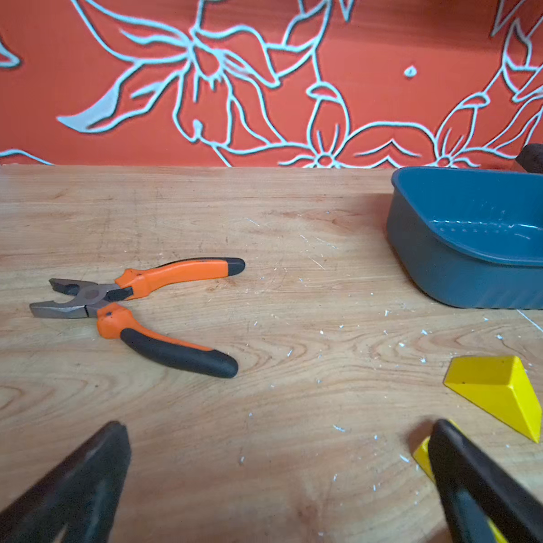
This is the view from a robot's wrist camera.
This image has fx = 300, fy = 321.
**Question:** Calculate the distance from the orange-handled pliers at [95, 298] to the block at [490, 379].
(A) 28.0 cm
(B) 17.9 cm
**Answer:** A

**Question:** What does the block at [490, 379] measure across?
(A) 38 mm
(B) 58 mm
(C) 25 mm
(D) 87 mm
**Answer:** A

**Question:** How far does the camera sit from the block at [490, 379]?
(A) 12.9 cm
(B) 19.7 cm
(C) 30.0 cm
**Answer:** B

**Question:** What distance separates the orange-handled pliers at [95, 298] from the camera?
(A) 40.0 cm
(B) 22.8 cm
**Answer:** B

